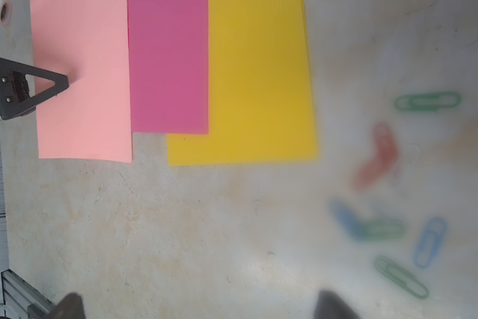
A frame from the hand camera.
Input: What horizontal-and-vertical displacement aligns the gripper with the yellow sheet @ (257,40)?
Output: right: 40mm / up: 50mm
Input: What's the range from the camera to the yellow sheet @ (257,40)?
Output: 217mm
